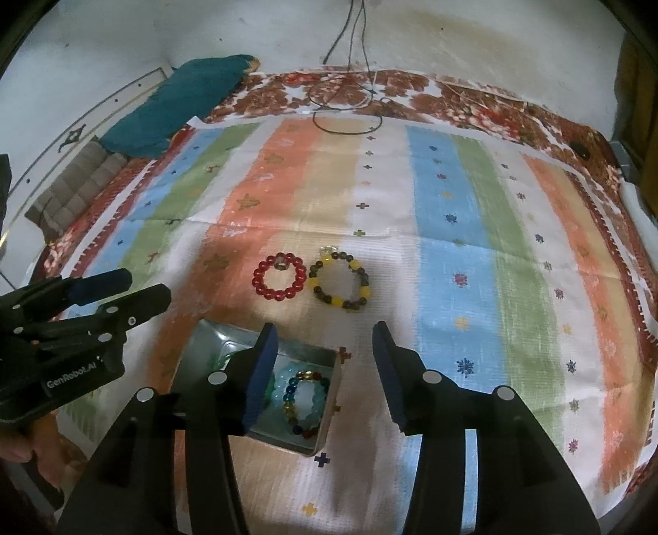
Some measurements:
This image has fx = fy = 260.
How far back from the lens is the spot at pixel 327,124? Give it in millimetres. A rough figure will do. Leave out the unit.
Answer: 557
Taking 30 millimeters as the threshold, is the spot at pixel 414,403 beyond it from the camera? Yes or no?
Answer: Yes
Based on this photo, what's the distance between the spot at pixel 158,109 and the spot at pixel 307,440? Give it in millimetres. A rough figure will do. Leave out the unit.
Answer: 950
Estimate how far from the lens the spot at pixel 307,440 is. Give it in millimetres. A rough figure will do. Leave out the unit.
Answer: 207
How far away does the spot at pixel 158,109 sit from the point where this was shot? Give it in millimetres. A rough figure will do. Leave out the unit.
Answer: 576
